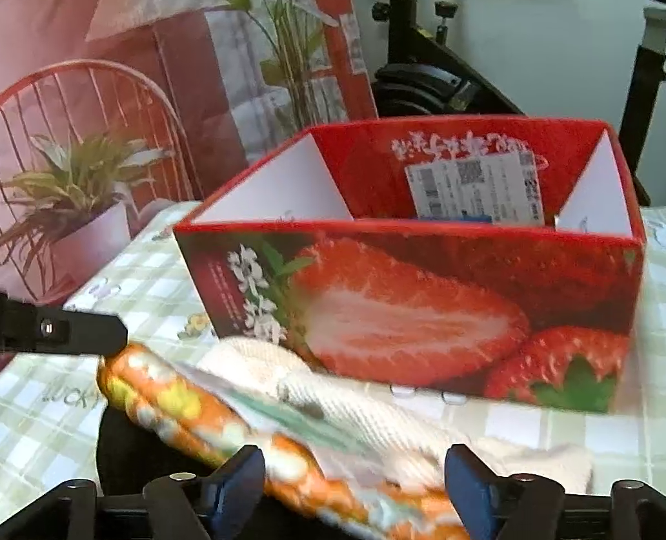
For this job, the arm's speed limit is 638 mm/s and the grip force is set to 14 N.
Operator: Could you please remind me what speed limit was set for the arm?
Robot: The arm's speed limit is 638 mm/s.
Operator: I'd like to know how much farther the spot at x=461, y=0 is than the spot at x=379, y=349 from where the camera is. [m] A rough figure will do.
Robot: Around 0.89 meters
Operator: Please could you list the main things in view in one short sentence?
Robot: I can see a strawberry-printed box, a cream cloth, an orange patterned item, a checked tablecloth, a printed backdrop, dark equipment and black gripper parts.
Operator: how far away is the spot at x=45, y=66 from the camera in this shot
[m] A rough figure will do.
Robot: Around 0.57 meters
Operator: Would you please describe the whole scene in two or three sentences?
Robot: An open box with strawberry pictures on its front stands on a pale checked tablecloth, with a printed backdrop showing a chair and potted plants behind it. In front of the box lie a cream-coloured cloth and a long, crinkled item with an orange floral pattern. Black gripper parts show along the bottom and left edges, and dark equipment stands against a light wall at the back.
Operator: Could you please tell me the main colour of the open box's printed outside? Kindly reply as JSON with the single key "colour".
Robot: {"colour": "red"}
Operator: The red-and-pink printed backdrop at x=22, y=20 is how far from the camera? [m] A rough figure will do.
Robot: Around 0.52 meters
Operator: Estimate the distance from the camera to the spot at x=82, y=66. [m] A rough figure will do.
Robot: Around 0.61 meters
